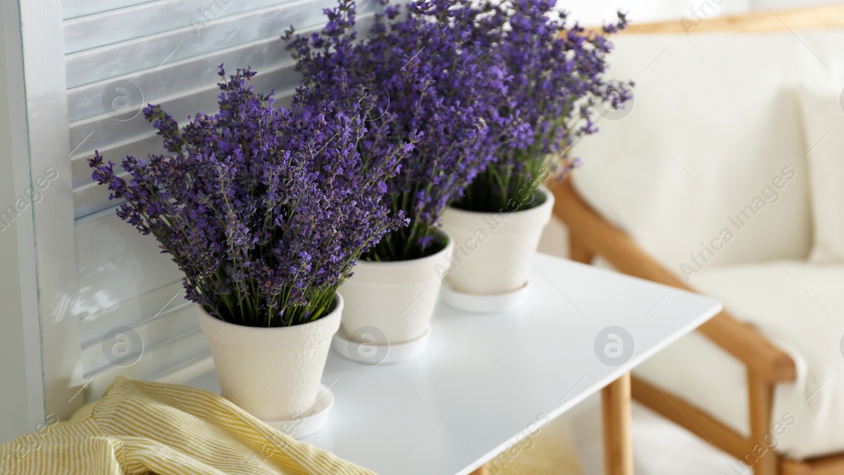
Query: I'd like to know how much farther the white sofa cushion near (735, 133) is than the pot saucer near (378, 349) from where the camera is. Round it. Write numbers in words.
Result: two feet
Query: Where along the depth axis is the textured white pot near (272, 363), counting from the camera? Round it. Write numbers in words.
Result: four feet
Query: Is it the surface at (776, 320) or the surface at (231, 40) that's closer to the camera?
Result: the surface at (231, 40)
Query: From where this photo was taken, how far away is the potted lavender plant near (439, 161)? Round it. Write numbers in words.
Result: four feet
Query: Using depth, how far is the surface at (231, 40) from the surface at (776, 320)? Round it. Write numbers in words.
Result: three feet
